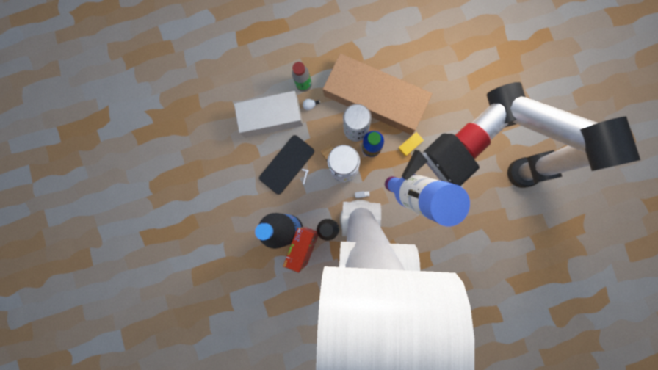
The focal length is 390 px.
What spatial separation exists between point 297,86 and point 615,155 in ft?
2.369

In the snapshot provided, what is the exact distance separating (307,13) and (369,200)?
538 mm

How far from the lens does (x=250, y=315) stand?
989 mm

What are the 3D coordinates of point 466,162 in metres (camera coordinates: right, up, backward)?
(0.226, 0.037, -0.637)

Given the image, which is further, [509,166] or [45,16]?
[45,16]

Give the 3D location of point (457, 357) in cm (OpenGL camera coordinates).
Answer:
(6.8, -9.1, -20.4)

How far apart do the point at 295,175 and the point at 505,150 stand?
546 millimetres

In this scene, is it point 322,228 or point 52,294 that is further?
point 52,294

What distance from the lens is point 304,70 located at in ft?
3.073

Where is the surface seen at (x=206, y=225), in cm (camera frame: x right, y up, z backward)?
(-32.1, -10.5, -101.8)

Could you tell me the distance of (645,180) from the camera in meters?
0.972

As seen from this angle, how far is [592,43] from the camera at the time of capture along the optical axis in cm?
101.4

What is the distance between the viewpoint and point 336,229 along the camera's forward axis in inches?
35.43

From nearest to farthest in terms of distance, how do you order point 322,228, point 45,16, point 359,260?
point 359,260 → point 322,228 → point 45,16

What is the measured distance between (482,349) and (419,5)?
90.3 centimetres

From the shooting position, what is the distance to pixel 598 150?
525 millimetres

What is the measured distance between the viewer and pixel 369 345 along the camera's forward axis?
207 mm

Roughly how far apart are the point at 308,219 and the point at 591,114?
30.49 inches

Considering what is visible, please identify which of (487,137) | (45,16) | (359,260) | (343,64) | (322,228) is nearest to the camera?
(359,260)

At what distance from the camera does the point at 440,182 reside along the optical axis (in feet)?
1.836

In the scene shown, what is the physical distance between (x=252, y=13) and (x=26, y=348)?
42.17 inches

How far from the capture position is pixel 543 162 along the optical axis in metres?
0.793

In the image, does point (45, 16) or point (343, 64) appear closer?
point (343, 64)
